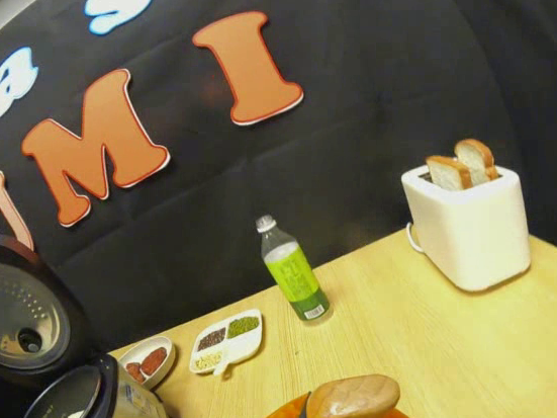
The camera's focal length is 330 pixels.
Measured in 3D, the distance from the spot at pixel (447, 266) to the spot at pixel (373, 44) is 591 mm.
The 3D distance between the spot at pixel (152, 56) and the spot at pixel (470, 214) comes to 754 mm.
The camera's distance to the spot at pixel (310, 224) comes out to 764 mm.
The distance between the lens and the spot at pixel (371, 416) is 83 mm.
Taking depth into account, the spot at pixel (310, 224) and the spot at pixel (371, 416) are 684 mm apart.
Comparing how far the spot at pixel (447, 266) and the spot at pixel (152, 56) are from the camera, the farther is the spot at pixel (152, 56).
